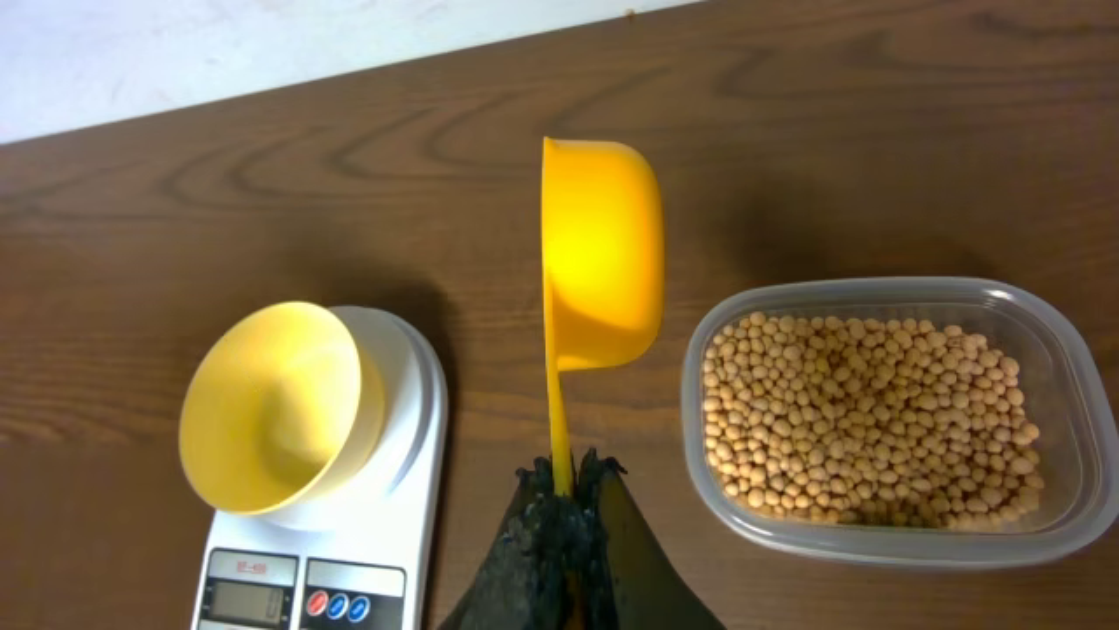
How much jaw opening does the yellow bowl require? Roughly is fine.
about 120 millimeters
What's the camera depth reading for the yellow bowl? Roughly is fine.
about 357 millimeters
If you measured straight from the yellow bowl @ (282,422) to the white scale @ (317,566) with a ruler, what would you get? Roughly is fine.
about 89 millimeters
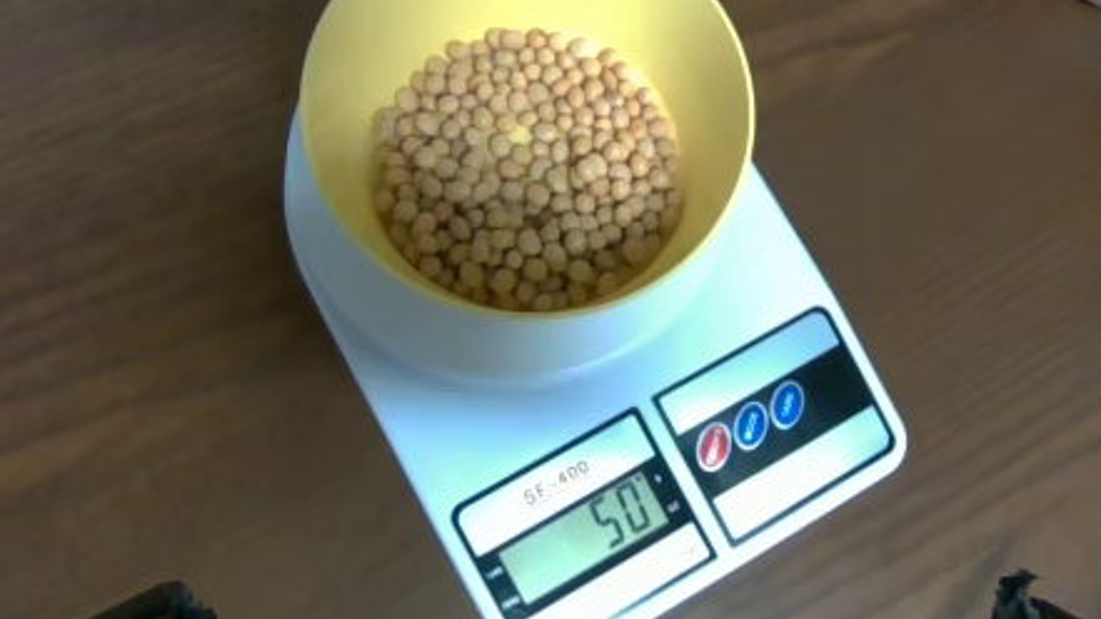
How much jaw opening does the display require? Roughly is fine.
about 20 millimeters
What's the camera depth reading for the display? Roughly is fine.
about 255 millimeters
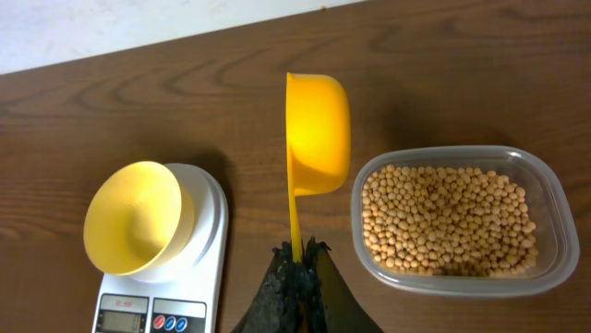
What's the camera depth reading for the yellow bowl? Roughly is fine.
about 354 millimeters
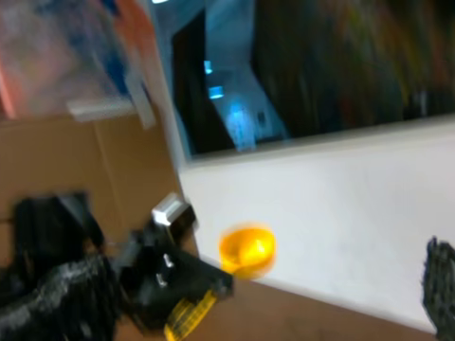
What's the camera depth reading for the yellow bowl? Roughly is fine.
about 356 millimeters
